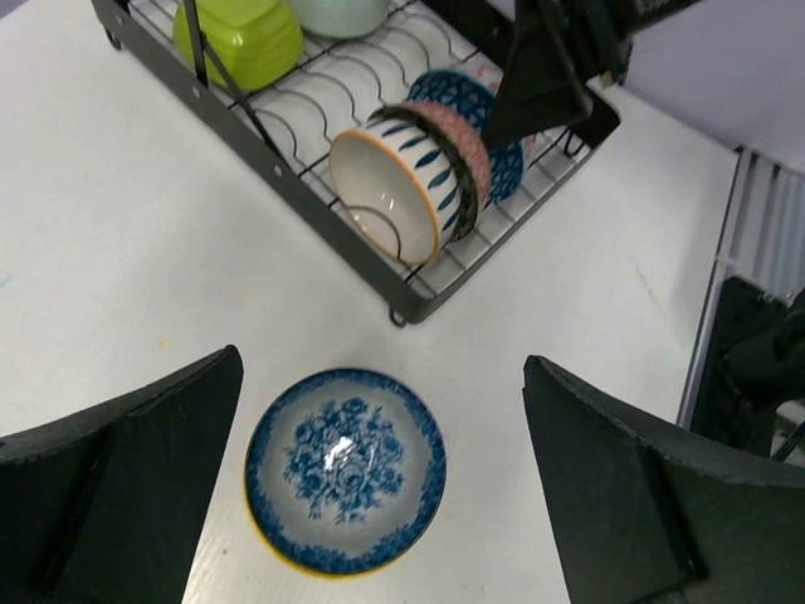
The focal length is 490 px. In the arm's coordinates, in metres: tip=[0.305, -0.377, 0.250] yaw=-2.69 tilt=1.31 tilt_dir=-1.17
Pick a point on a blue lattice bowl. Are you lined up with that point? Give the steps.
Blue lattice bowl: at (345, 458)
Where the gripper would land, going straight down: (334, 455)
Gap right in the image: about 0.008 m
Gap up in the image: about -0.003 m
Image right, in the arm's axes = (cos(yaw), sin(yaw)) = (cos(-2.69), sin(-2.69)) = (-0.900, -0.436)
Image up, in the arm's axes = (-sin(yaw), cos(yaw)) = (0.436, -0.900)
Move = gap right * image right + gap up * image up = 0.008 * (-0.900, -0.436) + (-0.003) * (0.436, -0.900) = (-0.009, -0.001) m
New position = tip + move = (0.305, -0.377) + (-0.009, -0.001) = (0.296, -0.378) m
Distance to move = sqrt((-0.009)^2 + (-0.001)^2) = 0.009 m
Lined up (within 0.02 m)? 0.009 < 0.02, so yes
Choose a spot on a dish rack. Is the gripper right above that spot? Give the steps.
Dish rack: at (281, 126)
Where the gripper would land, going straight down: (334, 455)
Gap right in the image: about -0.066 m
Gap up in the image: about 0.279 m
Image right, in the arm's axes = (cos(yaw), sin(yaw)) = (cos(-2.69), sin(-2.69)) = (-0.900, -0.436)
Image up, in the arm's axes = (-sin(yaw), cos(yaw)) = (0.436, -0.900)
Move = gap right * image right + gap up * image up = -0.066 * (-0.900, -0.436) + 0.279 * (0.436, -0.900) = (0.181, -0.222) m
New position = tip + move = (0.305, -0.377) + (0.181, -0.222) = (0.486, -0.599) m
Distance to move = sqrt(0.181^2 + (-0.222)^2) = 0.286 m
Lined up (within 0.02 m)? 0.286 >= 0.02, so no
